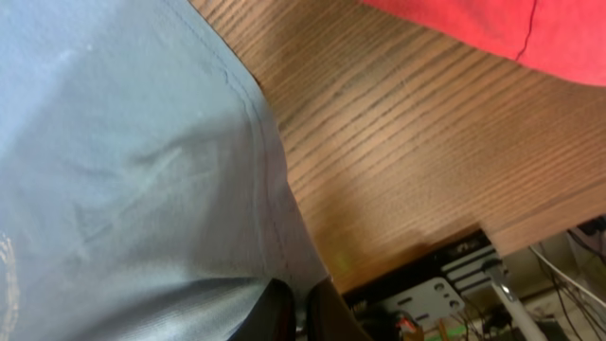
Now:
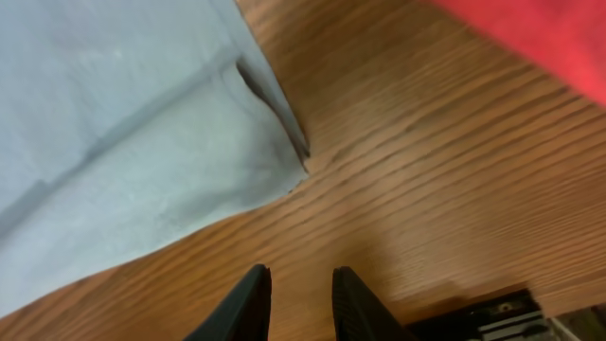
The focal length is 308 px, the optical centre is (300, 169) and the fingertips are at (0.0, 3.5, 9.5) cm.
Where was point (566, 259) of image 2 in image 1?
[508, 196]
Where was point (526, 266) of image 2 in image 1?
[475, 208]
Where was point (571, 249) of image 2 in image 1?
[510, 187]
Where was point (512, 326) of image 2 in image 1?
[471, 262]
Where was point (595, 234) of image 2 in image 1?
[528, 170]
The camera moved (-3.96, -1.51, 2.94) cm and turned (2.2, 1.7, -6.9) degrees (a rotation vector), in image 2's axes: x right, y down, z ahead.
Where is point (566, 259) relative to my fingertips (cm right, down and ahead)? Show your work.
Match in image 1: (508, 196)
Lens distortion: small
With the camera's turn undone = (508, 196) rotated by (-2.2, -1.7, 6.9) degrees = (491, 231)
Shift in x = 491 - 566 = -75 px
Pixels from centre = 491 - 300 = 191 px
Depth = (focal length × move right - pixels from centre × move ahead) / shift = (308 × (-3.96) - 191 × 2.94) / (-75) = (-1219.68 - 561.54) / (-75) = -1781.22 / (-75) = 23.7 cm
Right of the camera ≈ 20.8 cm
Down from the camera ≈ 7.0 cm
From the fingertips = (right, down, depth) - fingertips = (20.8, 7.0, 23.7) - (0.0, 3.5, 9.5) = (20.8, 3.5, 14.2) cm
If I closed now, would that point be between the fingertips? no
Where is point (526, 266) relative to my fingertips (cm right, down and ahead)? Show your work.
Match in image 1: (475, 208)
Lens distortion: small
With the camera's turn undone = (475, 208) rotated by (-2.2, -1.7, 6.9) degrees = (458, 239)
Shift in x = 458 - 526 = -68 px
Pixels from centre = 458 - 300 = 158 px
Depth = (focal length × move right - pixels from centre × move ahead) / shift = (308 × (-3.96) - 158 × 2.94) / (-68) = (-1219.68 - 464.52) / (-68) = -1684.2 / (-68) = 24.8 cm
Right of the camera ≈ 18.5 cm
Down from the camera ≈ 7.9 cm
From the fingertips = (right, down, depth) - fingertips = (18.5, 7.9, 24.8) - (0.0, 3.5, 9.5) = (18.5, 4.4, 15.3) cm
If I closed now, would that point be between the fingertips? no
